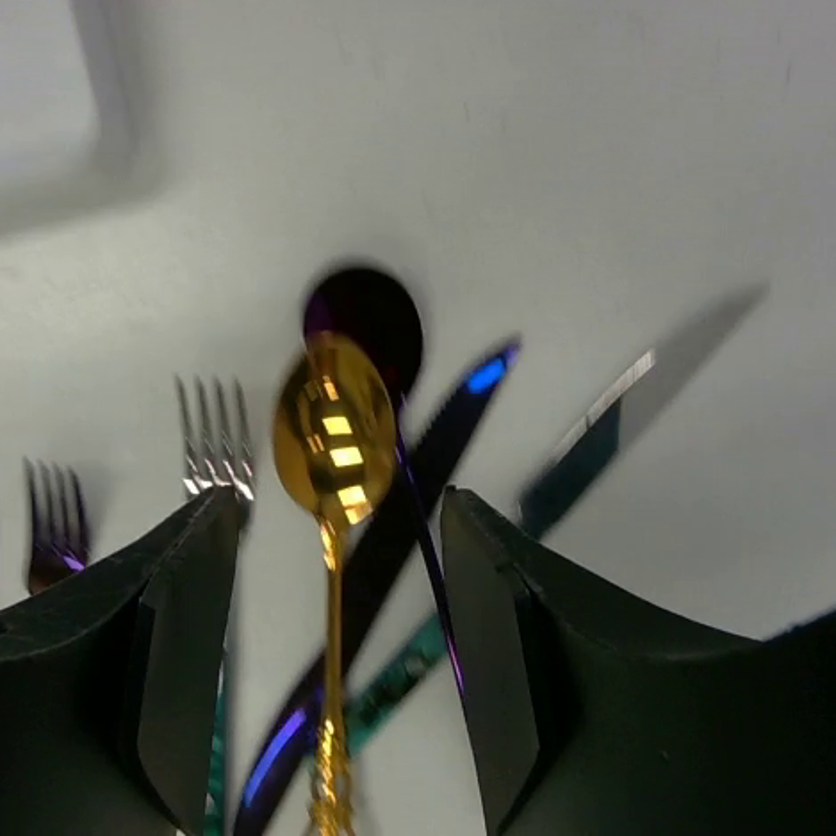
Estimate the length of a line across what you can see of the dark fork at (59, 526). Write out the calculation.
Physical size ≈ 2.0 cm
Edge pixels: (31, 527), (88, 525)
Size in the image = √((88 − 31)² + (527 − 525)²) = 57 px
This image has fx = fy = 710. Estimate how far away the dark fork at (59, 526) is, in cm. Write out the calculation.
Depth = focal length × physical size ÷ size in the image = 710 × 2.0 ÷ 57 = 24.9 cm
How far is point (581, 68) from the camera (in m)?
0.229
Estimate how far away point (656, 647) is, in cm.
6.4
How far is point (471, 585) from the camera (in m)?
0.110
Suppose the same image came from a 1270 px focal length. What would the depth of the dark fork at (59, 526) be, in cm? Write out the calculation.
Depth = focal length × physical size ÷ size in the image = 1270 × 2.0 ÷ 57 = 44.6 cm
